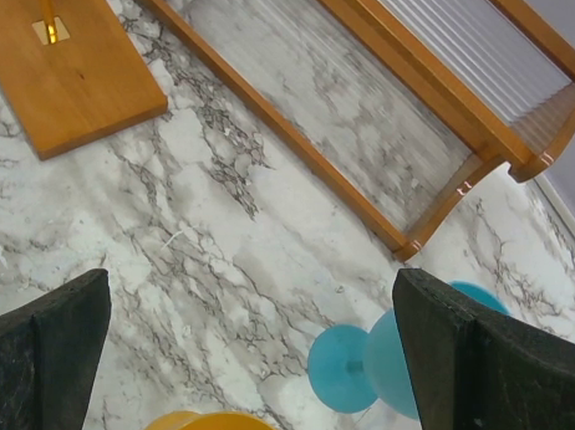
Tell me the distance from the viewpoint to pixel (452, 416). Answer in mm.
105 mm
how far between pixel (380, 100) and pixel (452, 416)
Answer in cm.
47.8 cm
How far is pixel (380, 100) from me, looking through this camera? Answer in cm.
54.6 cm
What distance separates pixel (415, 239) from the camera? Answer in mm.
454 mm
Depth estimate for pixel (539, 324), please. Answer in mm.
515 mm
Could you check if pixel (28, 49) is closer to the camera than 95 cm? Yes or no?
yes
